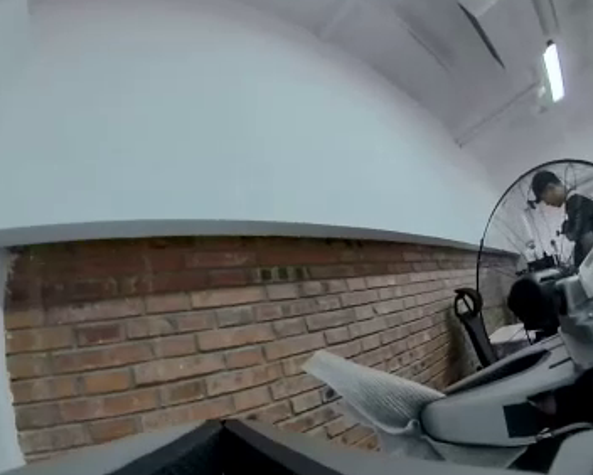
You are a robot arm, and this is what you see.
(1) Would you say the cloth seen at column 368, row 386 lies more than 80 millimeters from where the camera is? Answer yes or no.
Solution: yes
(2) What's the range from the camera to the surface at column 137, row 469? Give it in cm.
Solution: approx. 4.2 centimeters
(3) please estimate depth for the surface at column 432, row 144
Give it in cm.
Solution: approx. 212.1 centimeters
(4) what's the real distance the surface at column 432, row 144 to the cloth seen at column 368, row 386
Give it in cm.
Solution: approx. 240.5 centimeters
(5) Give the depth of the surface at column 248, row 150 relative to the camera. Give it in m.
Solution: approx. 0.755 meters
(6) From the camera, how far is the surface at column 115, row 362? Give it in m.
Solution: approx. 0.430 meters
